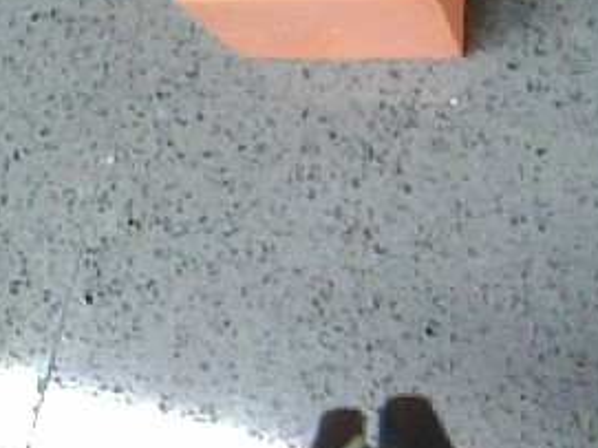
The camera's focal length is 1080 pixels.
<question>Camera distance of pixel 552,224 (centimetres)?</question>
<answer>I'd say 27.9 centimetres.</answer>
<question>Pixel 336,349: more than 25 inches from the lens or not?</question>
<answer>No.</answer>
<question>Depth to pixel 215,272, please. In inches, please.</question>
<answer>About 11.9 inches.</answer>
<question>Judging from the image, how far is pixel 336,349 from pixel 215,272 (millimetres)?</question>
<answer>Around 40 millimetres, point to point.</answer>
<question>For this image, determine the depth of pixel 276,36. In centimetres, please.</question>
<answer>I'd estimate 27.5 centimetres.</answer>
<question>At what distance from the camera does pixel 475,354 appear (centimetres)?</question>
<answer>Close to 28.1 centimetres.</answer>
